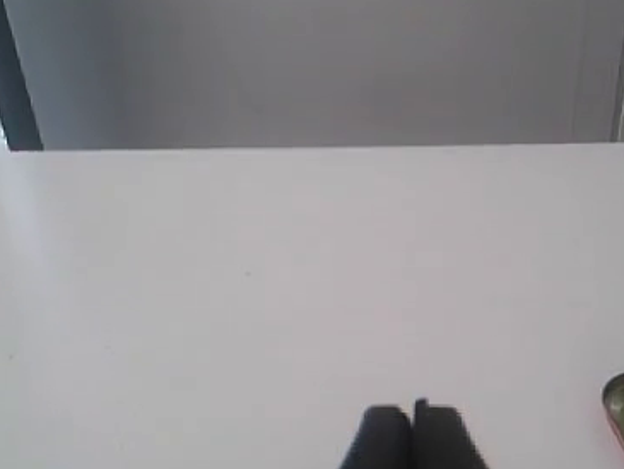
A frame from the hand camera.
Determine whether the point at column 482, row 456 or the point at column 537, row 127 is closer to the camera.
The point at column 482, row 456 is closer to the camera.
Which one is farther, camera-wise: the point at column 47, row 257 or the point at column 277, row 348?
Farther: the point at column 47, row 257
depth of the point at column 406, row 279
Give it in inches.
I'd estimate 22.1 inches.
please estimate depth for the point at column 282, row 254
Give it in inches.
The depth is 23.7 inches.
